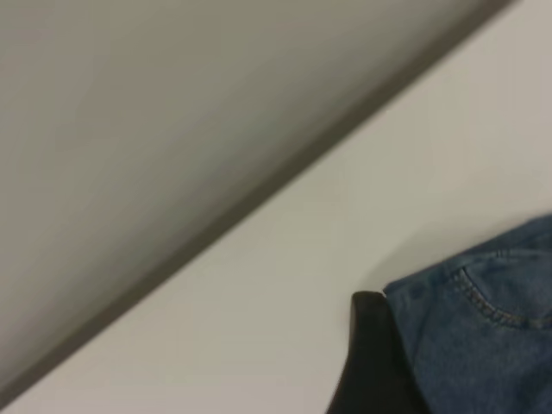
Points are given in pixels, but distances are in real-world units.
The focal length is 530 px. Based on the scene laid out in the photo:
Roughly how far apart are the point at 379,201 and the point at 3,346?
0.460 metres

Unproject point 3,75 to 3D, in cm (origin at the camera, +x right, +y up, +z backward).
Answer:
(-20.3, 10.1, -39.0)

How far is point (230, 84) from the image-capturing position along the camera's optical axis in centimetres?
50.4

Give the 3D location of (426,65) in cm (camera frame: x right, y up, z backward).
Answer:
(15.8, 16.2, -58.2)

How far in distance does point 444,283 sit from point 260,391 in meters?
0.206

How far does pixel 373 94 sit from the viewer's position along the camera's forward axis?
0.592 meters

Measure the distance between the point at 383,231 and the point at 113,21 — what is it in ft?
1.012

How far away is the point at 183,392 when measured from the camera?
0.543 meters

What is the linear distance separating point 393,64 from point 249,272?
27.8cm

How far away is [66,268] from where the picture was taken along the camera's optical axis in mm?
577

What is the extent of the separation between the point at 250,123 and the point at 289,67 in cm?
7.2

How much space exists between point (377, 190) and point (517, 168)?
13.3cm

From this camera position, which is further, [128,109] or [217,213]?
[217,213]

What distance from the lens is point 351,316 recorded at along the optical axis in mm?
514

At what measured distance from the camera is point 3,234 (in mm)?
488

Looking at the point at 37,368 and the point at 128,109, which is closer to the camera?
the point at 128,109

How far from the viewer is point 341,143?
575 millimetres

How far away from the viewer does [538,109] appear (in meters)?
0.518

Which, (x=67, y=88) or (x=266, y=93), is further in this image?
(x=266, y=93)

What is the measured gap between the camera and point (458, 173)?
0.525 meters

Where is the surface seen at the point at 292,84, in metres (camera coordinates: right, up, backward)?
(0.011, 0.134, -0.548)
